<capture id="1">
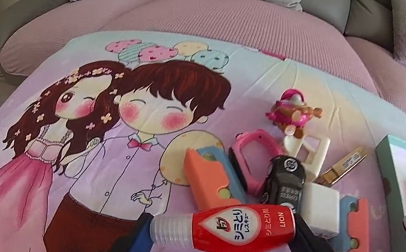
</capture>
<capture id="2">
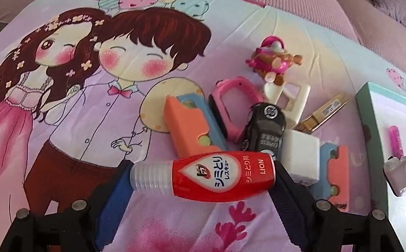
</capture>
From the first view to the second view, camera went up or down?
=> Down.
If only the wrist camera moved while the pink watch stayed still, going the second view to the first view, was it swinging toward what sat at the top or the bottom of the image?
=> The top.
